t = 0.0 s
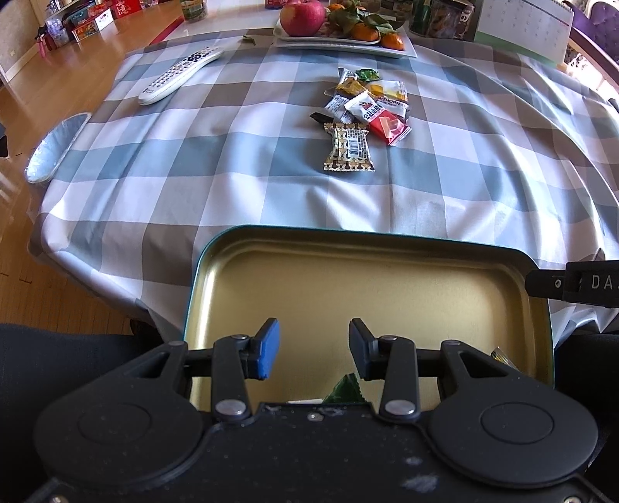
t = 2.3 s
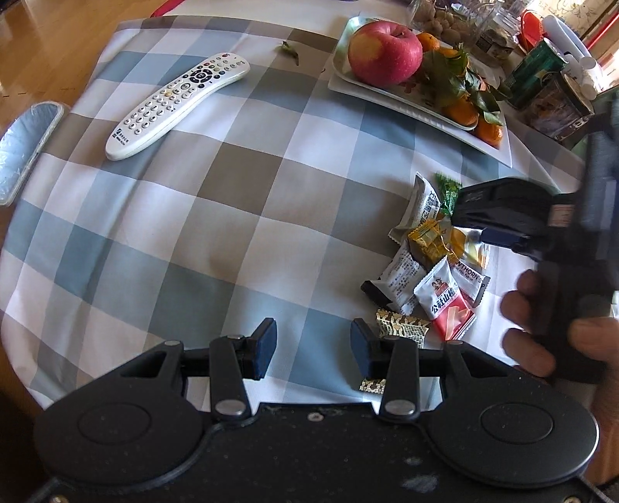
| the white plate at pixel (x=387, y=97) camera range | 11.3 in. |
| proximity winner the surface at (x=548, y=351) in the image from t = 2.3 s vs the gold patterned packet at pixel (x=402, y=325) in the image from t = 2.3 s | The surface at (x=548, y=351) in the image from t = 2.3 s. |
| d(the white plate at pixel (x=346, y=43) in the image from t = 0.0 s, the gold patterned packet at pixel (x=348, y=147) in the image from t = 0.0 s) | 10.7 in. |
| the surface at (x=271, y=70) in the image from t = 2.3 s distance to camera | 11.8 in. |
